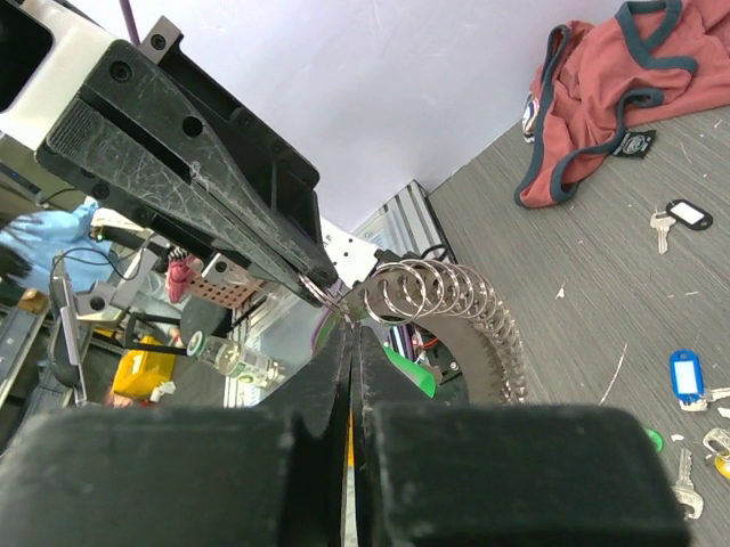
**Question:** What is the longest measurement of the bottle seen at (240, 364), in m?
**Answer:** about 0.176 m

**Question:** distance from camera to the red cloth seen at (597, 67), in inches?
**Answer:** about 22.2 in

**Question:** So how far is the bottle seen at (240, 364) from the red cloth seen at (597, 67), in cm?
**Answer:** about 71.6 cm

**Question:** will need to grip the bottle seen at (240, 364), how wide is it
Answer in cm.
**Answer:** about 6.0 cm

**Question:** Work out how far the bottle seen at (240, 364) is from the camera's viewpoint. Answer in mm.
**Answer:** about 814 mm

